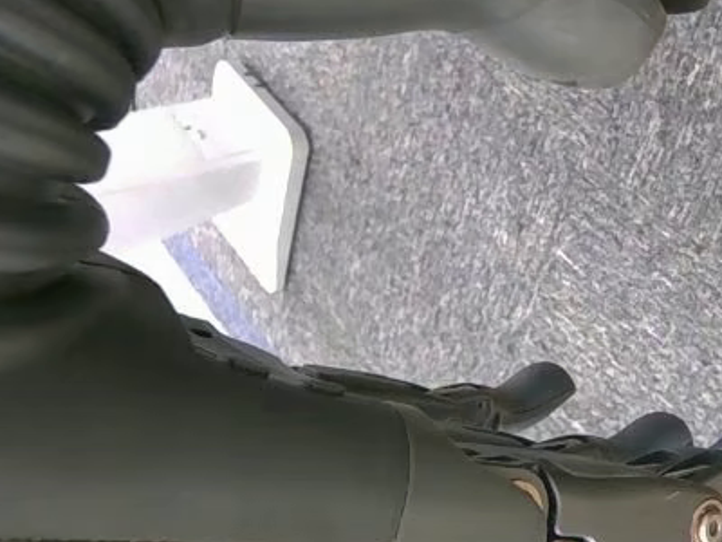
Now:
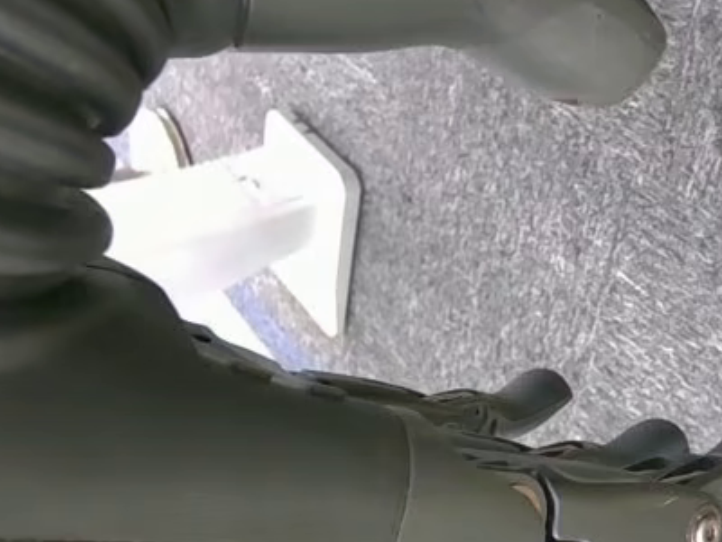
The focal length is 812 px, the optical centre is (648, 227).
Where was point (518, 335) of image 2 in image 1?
[458, 304]
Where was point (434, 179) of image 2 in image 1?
[383, 145]
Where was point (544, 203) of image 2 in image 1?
[491, 178]
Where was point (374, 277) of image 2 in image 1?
[318, 237]
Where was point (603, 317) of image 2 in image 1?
[541, 293]
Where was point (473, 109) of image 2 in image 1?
[427, 79]
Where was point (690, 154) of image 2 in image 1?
[634, 143]
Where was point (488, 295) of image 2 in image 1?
[430, 263]
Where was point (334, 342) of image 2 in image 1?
[273, 298]
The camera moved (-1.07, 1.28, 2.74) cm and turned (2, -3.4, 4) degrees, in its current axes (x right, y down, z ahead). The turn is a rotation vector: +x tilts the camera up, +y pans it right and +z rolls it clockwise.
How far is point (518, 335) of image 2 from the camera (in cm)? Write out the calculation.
In image 1: (458, 304)
Lens distortion: small
Without the rotation = (458, 304) rotated by (-2, 3.4, -4) degrees = (514, 343)
Disparity in y = 343 - 335 = 8 px, too small to triangulate
Depth by eye: about 87.5 cm
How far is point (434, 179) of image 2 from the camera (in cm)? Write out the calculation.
In image 1: (383, 145)
Lens distortion: small
Without the rotation = (383, 145) rotated by (-2, 3.4, -4) degrees = (432, 191)
Disparity in y = 191 - 179 = 12 px
Pixels from centre = 191 - 227 = -36 px
Depth = (focal length * move down - pixels from centre * move ahead) / disparity = (812 * 1.28 - (-36) * 2.74) / 12 = (1039.36 - (-98.64)) / 12 = 1138 / 12 = 94.8 cm
